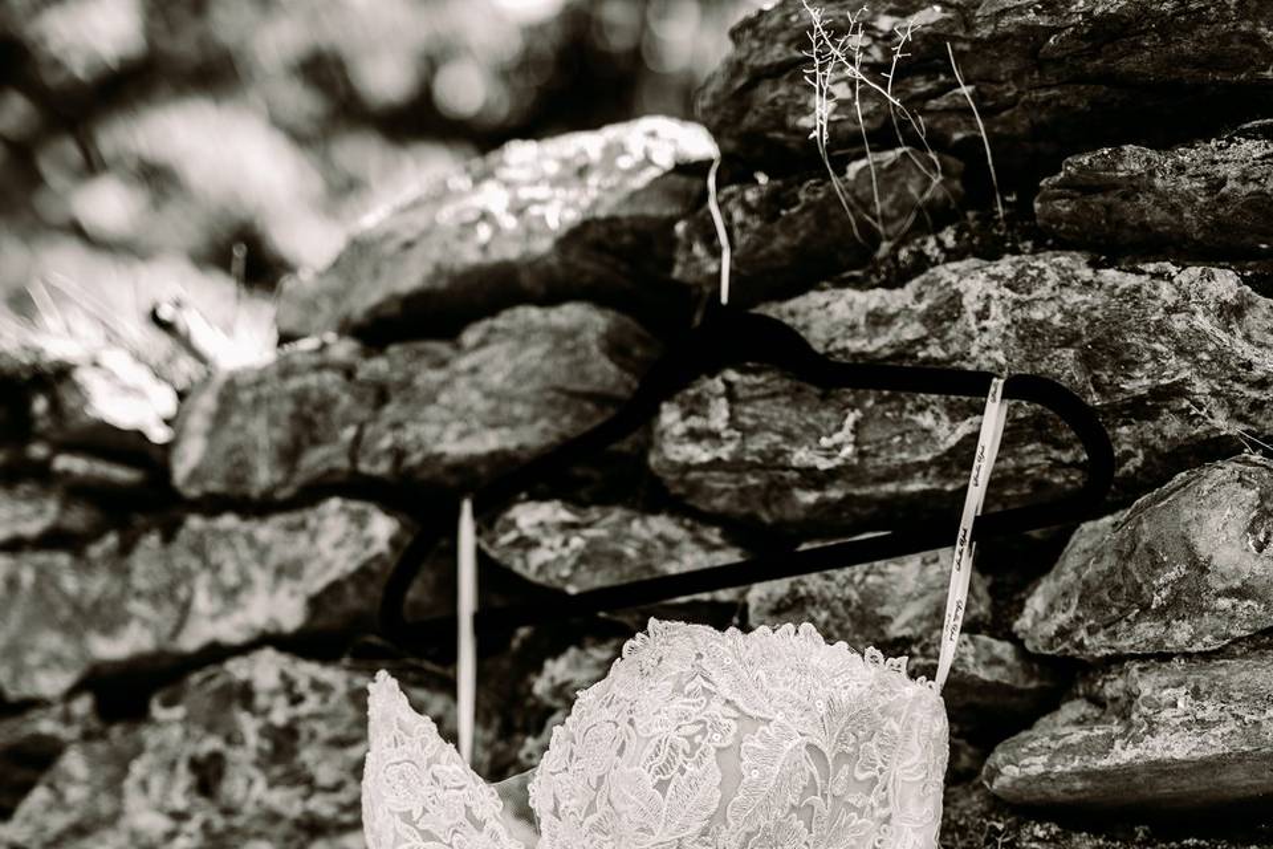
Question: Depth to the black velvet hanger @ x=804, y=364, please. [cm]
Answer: Depth: 84.9 centimetres.

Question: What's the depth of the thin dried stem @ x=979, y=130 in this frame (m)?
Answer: Depth: 0.937 metres.

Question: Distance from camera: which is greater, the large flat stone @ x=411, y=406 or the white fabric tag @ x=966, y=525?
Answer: Looks like the large flat stone.

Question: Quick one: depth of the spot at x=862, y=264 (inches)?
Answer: Roughly 38.7 inches.

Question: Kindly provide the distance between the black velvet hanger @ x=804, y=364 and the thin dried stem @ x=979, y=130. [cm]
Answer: I get 20.2 centimetres.

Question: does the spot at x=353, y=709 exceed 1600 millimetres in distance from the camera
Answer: no

